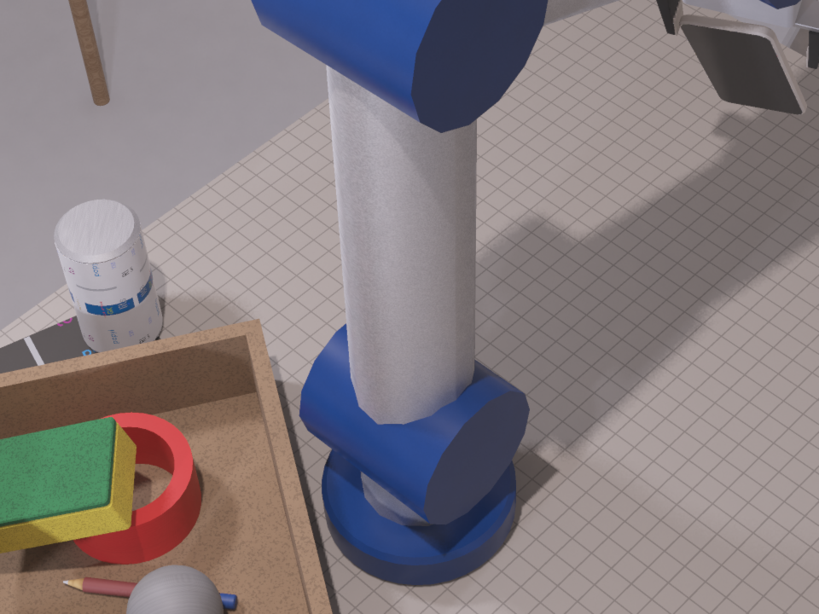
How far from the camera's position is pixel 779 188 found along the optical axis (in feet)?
4.800

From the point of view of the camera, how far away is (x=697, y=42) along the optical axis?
130.0 cm

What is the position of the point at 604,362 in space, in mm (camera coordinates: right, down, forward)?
(154, 44, 1350)

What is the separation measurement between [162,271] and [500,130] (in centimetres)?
32.9

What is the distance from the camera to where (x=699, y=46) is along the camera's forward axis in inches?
51.46

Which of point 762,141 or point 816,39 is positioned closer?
point 816,39

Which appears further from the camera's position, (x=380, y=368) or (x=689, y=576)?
(x=689, y=576)

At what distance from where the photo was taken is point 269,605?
121.7 centimetres

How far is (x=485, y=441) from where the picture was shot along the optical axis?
1.149 metres

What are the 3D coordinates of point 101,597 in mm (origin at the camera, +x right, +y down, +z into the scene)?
(-222, 209, 1227)

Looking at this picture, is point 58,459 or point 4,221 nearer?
point 58,459

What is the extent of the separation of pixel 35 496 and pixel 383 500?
9.53 inches

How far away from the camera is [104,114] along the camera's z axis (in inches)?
113.04

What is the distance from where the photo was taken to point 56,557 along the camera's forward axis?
1250 mm

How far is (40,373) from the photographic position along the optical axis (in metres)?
1.270

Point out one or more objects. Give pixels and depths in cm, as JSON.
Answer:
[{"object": "can", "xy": [108, 275], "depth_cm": 129.3}]

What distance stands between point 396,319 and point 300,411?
166 millimetres

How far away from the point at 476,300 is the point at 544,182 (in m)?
0.147
